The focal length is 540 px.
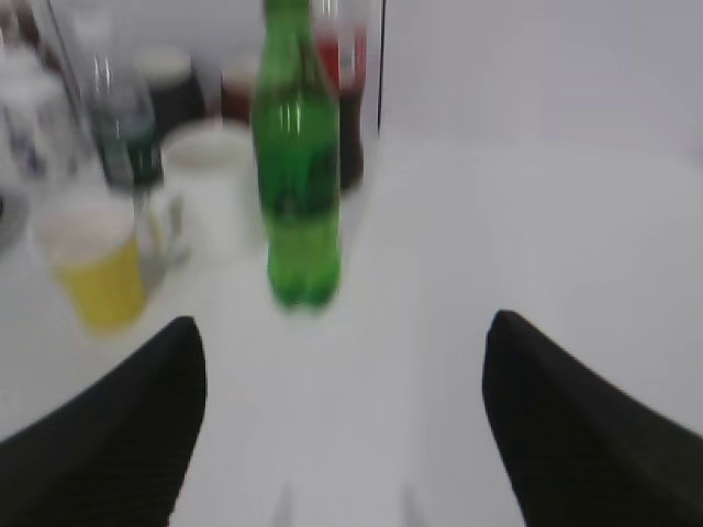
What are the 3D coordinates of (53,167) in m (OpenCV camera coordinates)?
(-0.330, -0.084, 0.597)

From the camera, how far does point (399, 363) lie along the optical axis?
1.325 feet

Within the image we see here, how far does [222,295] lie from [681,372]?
1.176 feet

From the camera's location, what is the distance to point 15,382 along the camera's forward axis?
1.319ft

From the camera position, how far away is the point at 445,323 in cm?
43.4

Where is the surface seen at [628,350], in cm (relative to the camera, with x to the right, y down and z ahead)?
(20.6, 8.0, 40.7)

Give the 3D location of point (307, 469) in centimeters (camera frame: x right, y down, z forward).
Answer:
(-3.0, 14.3, 34.4)

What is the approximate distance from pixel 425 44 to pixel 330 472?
1.469ft

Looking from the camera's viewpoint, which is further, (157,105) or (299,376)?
(157,105)

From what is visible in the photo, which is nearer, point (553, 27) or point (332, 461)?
point (332, 461)

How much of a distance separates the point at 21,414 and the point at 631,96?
635mm

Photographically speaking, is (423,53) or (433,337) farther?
(423,53)

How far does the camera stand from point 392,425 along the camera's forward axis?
1.199 feet

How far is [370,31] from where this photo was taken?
59.1 cm

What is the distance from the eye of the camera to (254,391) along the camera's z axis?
38.9cm

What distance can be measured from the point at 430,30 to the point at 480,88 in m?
0.087

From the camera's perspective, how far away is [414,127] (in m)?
0.651

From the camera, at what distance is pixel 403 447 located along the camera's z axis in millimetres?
353

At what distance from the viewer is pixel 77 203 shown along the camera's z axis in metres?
0.422

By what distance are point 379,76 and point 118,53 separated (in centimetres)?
32.1

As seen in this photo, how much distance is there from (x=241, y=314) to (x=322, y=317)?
0.068 meters
